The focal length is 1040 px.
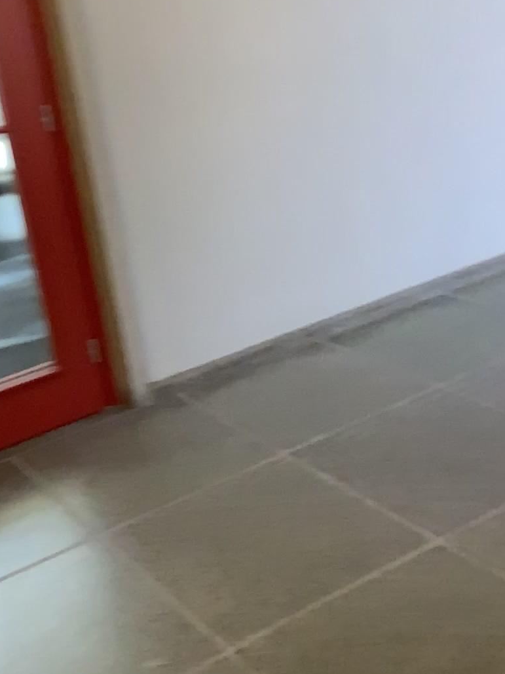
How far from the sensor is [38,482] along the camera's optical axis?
3408 mm

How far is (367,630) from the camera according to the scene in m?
2.51

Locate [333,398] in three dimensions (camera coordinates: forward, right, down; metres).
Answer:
(3.72, 0.28, 0.22)

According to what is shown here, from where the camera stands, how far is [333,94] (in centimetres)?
410

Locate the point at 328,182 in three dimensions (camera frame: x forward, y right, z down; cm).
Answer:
(418, 30, -62)

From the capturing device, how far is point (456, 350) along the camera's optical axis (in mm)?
3966

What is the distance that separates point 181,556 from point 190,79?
5.70 feet

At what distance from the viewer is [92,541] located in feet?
9.93

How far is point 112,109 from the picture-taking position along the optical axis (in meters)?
3.57

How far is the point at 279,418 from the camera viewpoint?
11.9 feet

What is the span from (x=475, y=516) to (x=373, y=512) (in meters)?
0.28

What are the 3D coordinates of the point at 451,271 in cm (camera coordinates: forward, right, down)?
(460, 86, -29)

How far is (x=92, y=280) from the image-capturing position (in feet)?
12.3

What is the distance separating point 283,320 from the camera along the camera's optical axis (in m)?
4.23
